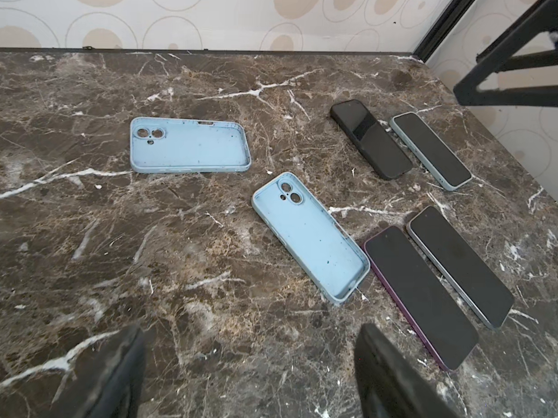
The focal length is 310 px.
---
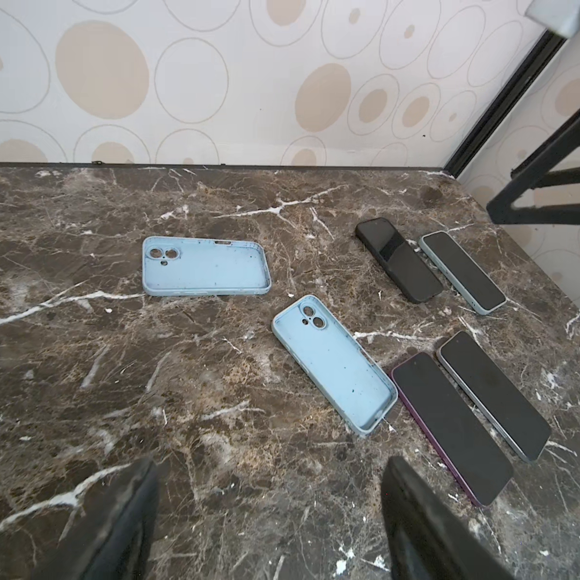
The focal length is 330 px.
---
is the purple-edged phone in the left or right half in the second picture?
Right

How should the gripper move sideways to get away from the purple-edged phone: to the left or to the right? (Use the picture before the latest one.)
Left

